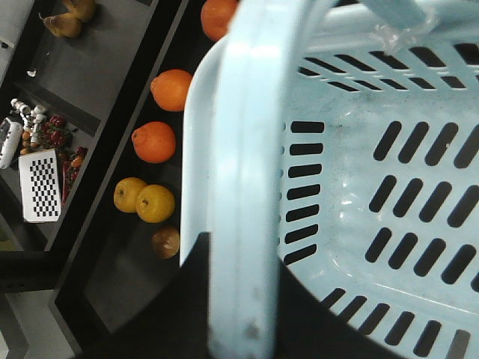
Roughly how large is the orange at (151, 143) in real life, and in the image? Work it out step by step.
Actual size: about 8.9 cm
Edges: (134, 148), (174, 137)
Size in pixels = sqrt((174 - 134)^2 + (148 - 137)^2) = 41 px
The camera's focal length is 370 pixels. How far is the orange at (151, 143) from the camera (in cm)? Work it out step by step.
Depth = focal length * actual size / size in pixels = 370 * 8.9 / 41 = 80.3 cm
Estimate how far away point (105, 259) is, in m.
0.912
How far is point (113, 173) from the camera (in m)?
0.854
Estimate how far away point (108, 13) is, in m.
1.110
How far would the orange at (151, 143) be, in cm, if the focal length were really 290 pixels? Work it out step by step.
Depth = focal length * actual size / size in pixels = 290 * 8.9 / 41 = 63.0 cm
